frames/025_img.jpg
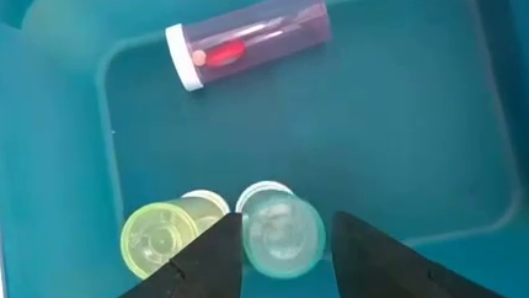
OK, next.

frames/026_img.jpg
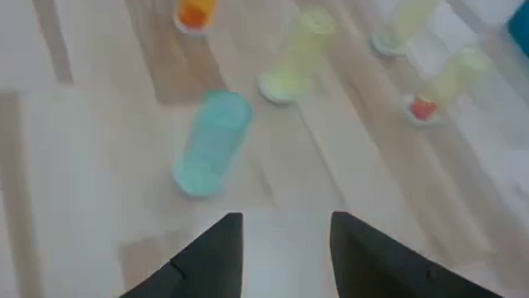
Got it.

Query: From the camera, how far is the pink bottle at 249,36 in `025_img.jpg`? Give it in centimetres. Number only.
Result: 16.0
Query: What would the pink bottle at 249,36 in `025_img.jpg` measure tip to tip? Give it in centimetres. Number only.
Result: 6.4
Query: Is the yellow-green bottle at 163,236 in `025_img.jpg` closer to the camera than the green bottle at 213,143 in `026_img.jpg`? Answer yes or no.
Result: Yes
